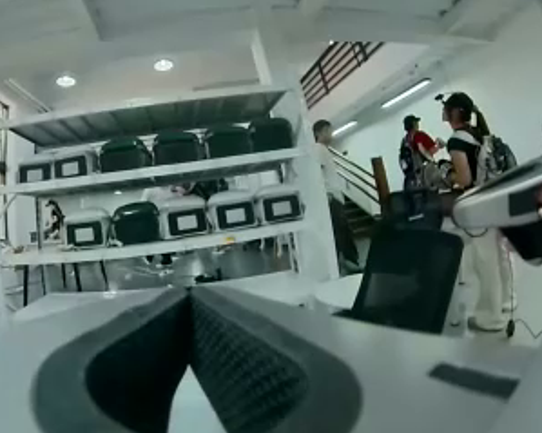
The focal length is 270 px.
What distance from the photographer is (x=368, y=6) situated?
94.72 inches

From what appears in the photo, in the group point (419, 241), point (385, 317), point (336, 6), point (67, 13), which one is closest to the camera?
point (419, 241)

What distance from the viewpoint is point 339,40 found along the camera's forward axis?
2.429 meters

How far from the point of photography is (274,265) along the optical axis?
405.3cm

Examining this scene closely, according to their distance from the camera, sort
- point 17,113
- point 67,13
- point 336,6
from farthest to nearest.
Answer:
point 17,113, point 336,6, point 67,13

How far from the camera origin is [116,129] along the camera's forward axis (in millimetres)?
1675

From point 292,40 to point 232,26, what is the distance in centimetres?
56.9

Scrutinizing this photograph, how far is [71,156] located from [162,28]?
4.564 ft

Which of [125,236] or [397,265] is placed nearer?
[397,265]

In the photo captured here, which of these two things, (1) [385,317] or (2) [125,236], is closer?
(1) [385,317]

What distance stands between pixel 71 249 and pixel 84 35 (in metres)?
1.795

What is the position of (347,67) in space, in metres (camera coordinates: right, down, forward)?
(1.584, -2.709, 4.839)

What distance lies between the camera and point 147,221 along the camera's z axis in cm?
151.9

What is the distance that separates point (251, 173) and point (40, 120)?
1520 millimetres

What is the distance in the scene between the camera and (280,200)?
1.755 metres

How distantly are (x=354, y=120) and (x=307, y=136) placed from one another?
189.03 inches

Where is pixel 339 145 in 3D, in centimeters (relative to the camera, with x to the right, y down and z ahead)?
(167.6, -161.4, 653.7)

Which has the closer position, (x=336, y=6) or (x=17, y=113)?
(x=336, y=6)

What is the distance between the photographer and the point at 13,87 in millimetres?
3682

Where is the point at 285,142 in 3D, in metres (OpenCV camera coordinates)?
(0.103, -0.460, 1.713)

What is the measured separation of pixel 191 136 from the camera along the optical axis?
1.510 metres

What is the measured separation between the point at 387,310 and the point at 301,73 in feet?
18.177

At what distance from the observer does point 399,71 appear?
13.337 feet
